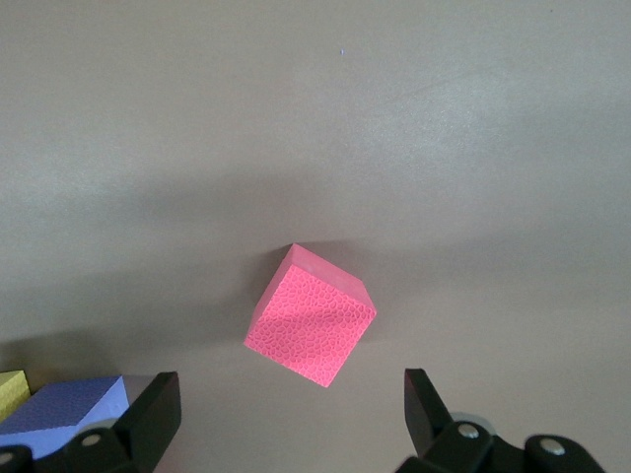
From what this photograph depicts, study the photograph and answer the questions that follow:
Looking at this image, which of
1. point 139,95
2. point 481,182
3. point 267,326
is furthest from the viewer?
point 481,182

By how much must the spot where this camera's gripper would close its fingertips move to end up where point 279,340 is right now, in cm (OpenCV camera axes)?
(-1.2, 0.3, 6.8)

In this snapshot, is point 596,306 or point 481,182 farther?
point 596,306

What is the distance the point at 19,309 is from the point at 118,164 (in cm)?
13.7

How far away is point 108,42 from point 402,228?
0.786 ft

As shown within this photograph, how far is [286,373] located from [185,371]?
7.9 centimetres

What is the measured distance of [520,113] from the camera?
272mm

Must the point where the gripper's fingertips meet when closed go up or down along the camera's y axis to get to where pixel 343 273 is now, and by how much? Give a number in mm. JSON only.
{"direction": "up", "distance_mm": 34}

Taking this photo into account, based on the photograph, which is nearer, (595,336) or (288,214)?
(288,214)

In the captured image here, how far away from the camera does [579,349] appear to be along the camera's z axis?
309mm

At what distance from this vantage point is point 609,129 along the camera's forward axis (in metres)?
0.276

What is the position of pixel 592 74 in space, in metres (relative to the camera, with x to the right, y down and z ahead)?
(0.195, -0.116, 0.268)

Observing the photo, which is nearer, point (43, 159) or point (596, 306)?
point (43, 159)

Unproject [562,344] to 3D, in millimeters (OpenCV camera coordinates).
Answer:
(199, 87, 308)

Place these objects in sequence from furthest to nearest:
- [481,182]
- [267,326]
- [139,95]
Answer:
[481,182] > [139,95] > [267,326]

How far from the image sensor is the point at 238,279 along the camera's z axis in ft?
0.939

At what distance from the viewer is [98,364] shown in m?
0.296

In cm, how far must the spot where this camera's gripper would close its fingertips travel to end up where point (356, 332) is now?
7.7

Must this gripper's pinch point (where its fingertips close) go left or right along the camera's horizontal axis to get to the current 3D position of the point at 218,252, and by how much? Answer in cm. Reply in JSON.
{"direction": "left", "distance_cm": 6.3}

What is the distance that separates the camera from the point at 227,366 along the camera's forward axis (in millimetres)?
300

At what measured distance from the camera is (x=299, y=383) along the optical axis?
30.5cm

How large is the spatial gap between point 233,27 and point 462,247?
0.227 metres

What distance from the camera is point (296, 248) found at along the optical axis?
27.0 cm

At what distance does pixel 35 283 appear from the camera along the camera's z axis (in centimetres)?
28.1

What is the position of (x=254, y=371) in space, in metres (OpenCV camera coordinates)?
(-0.050, 0.105, 0.301)

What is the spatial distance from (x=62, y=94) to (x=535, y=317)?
0.387 meters

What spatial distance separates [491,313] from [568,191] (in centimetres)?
10.9
